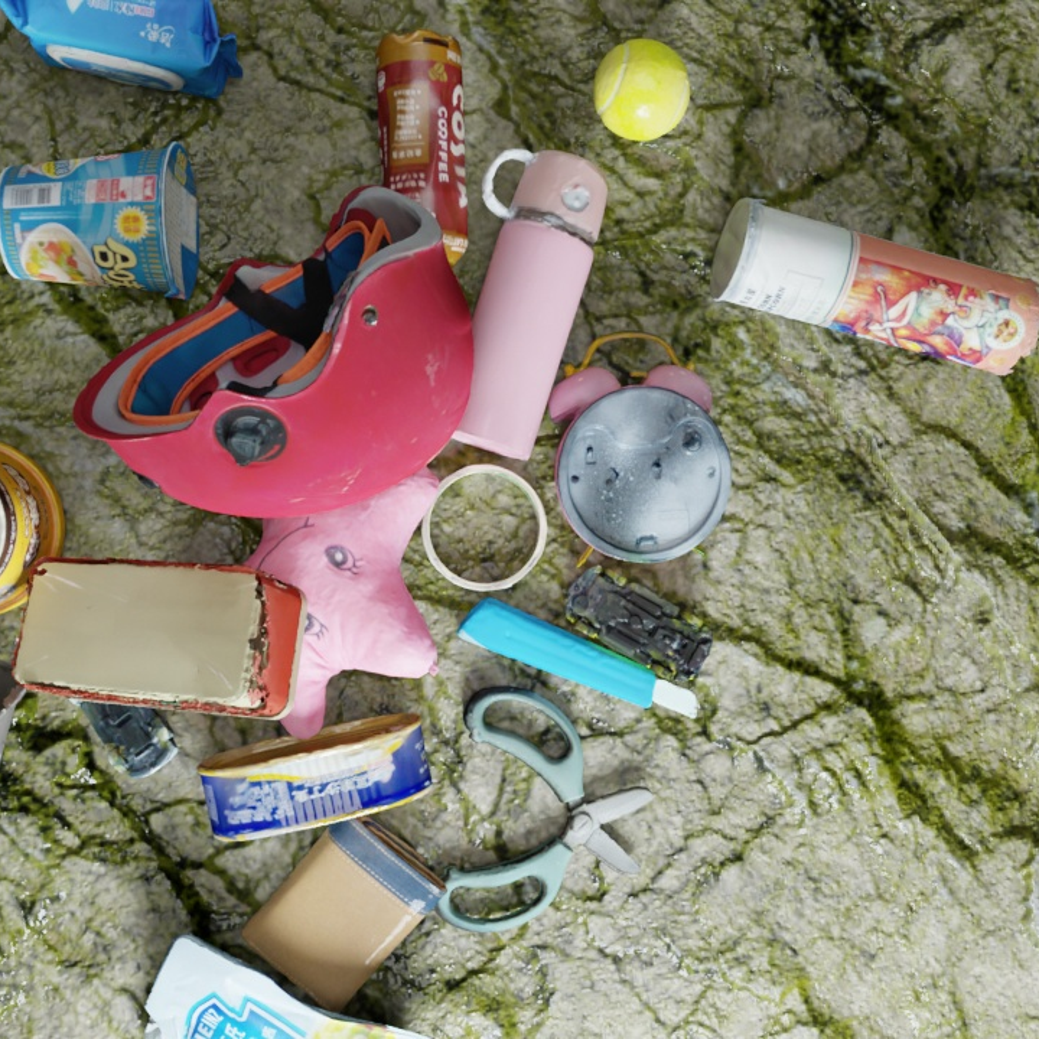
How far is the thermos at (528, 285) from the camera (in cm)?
87.8
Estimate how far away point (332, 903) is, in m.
0.868
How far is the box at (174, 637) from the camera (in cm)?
80.1
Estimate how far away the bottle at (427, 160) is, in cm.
87.7
